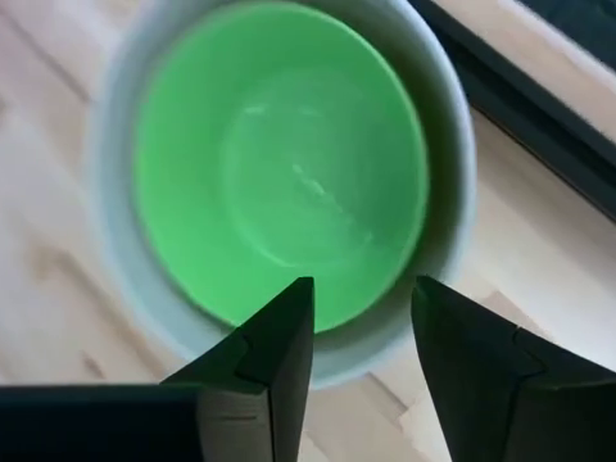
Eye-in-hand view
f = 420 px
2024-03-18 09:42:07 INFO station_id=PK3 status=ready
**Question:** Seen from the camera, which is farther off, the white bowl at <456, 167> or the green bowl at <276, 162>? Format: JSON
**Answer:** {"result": "green bowl"}

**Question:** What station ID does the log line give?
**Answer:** The station ID is PK3.

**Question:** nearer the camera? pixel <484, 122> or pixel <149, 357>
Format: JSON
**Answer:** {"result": "pixel <484, 122>"}

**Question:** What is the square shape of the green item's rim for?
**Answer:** Its rim is round, not square.

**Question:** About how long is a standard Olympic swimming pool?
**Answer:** An Olympic swimming pool is 50 metres long.

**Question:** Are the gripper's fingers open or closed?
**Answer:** The gripper is open.

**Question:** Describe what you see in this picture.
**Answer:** A green bowl sits inside a pale grey bowl on a light wooden surface, with two black gripper fingers in front.

